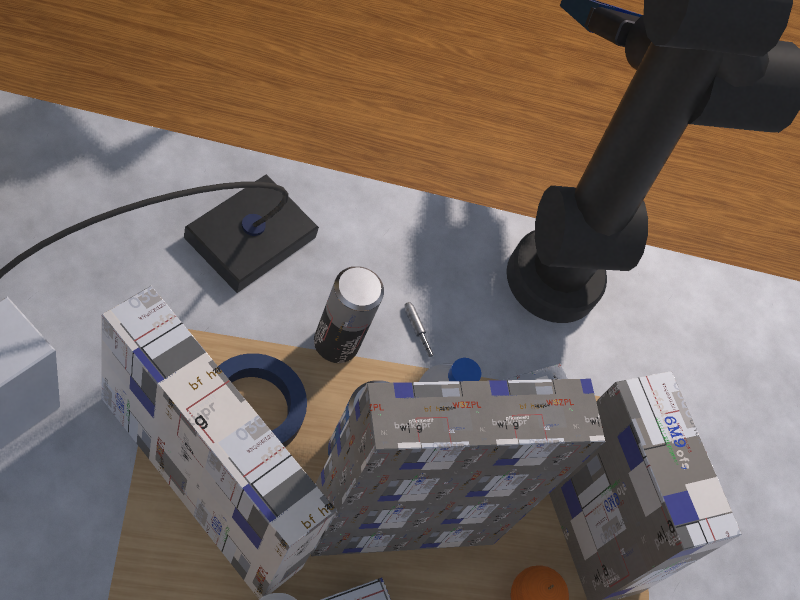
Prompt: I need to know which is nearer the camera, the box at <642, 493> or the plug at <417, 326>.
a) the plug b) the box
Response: b

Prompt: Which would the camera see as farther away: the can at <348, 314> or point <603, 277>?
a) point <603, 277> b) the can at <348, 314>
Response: a

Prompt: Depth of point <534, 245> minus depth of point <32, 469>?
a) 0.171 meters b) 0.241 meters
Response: b

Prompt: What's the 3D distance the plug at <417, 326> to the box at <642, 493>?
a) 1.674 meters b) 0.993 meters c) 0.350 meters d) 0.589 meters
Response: c

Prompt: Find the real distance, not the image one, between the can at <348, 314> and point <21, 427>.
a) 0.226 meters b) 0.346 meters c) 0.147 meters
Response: b

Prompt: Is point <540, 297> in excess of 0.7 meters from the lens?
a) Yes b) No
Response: a

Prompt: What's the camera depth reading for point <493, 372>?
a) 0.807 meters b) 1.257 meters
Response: b

